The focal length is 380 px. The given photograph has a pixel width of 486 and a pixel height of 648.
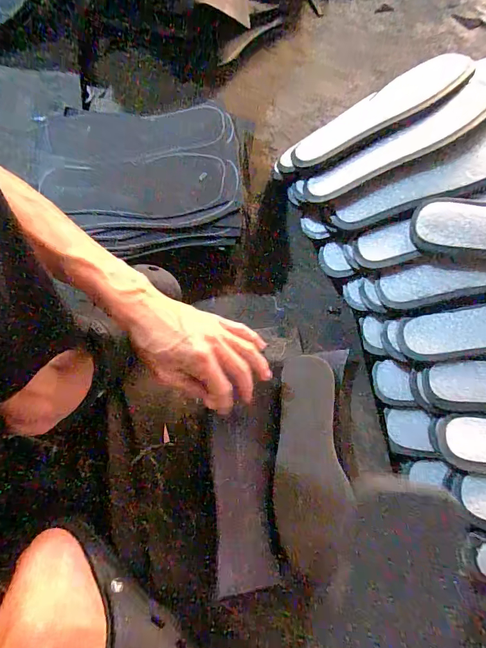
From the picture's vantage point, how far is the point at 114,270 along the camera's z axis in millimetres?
401

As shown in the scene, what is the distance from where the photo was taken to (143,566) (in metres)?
0.432

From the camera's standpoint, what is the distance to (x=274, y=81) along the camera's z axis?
66.5 cm

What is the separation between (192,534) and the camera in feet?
1.480

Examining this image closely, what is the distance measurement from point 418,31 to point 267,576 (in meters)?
0.885

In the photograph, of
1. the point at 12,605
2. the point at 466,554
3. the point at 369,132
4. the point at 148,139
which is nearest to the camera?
the point at 12,605

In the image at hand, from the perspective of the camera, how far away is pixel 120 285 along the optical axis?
0.398 meters

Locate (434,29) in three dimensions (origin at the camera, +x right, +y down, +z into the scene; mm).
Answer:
(343, -525, 680)

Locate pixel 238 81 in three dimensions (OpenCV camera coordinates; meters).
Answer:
(-0.008, -0.418, 0.656)

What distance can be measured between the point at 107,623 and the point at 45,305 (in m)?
0.338

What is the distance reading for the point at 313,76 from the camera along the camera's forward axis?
26.30 inches

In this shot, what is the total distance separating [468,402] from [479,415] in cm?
1.6

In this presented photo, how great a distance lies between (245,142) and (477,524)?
0.579 m

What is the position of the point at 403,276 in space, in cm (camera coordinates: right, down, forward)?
(19.8, -5.8, 47.1)

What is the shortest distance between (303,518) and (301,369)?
6.93 inches

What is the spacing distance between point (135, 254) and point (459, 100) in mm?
453

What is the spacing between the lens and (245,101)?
0.664 metres

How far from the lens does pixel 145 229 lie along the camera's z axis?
0.507m

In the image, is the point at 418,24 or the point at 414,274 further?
the point at 418,24

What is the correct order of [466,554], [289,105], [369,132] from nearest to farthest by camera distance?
1. [466,554]
2. [369,132]
3. [289,105]

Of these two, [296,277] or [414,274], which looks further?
[296,277]

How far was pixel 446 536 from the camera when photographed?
0.421 metres

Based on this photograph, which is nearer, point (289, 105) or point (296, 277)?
point (296, 277)
